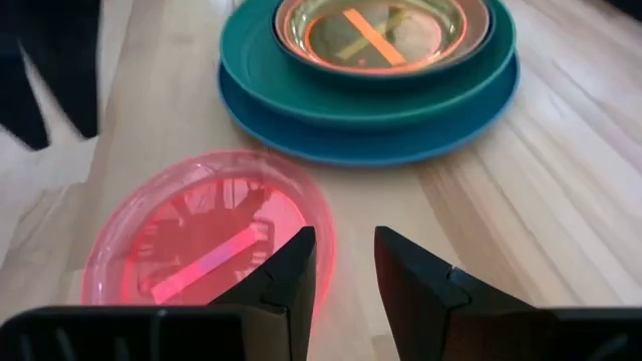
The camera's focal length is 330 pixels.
Please say whether the pink plate located at (271, 216) lies to the right of the robot's hand.
A) No B) Yes
-> A
Still short of the pink plate located at (271, 216) after the jaws advance 14 cm straight ahead?
A) Yes B) No
-> B
